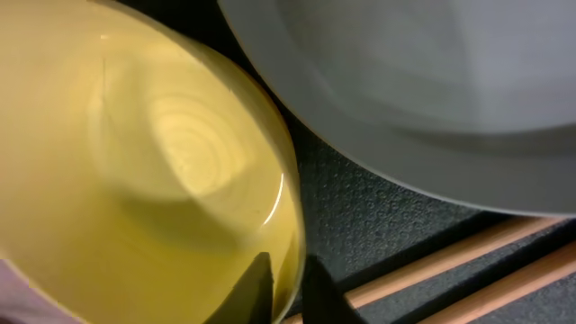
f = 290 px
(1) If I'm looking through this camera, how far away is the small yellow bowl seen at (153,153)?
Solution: Maybe 129 mm.
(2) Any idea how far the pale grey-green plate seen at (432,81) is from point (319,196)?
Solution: It's about 60 mm.
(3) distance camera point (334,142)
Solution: Maybe 91 mm.
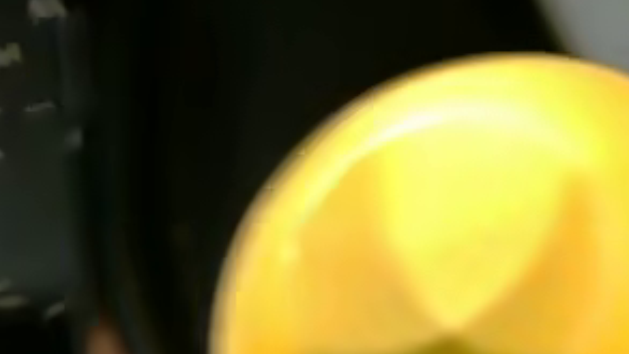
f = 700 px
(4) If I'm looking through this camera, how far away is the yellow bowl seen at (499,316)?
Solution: Maybe 192 mm.
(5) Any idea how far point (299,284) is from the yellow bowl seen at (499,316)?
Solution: It's about 56 mm.
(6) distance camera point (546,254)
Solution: Maybe 190 mm.
